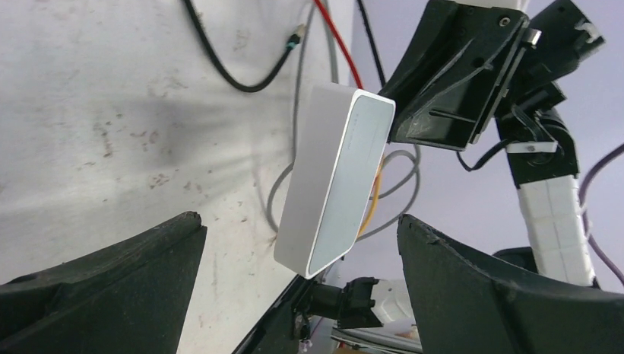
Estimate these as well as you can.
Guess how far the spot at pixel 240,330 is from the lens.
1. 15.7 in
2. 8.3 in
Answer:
1
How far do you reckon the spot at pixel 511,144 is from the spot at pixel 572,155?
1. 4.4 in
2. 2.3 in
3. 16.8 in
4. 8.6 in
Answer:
2
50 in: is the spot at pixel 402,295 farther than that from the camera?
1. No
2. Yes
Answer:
1
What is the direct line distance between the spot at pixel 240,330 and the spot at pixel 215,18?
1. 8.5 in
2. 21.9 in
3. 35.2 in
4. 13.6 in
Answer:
4
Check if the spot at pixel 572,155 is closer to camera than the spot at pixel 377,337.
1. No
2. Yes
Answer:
2
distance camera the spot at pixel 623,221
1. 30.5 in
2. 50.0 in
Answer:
1
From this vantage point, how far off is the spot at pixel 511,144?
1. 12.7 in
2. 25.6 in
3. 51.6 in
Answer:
1
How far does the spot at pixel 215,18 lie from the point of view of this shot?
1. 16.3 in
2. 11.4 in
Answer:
2
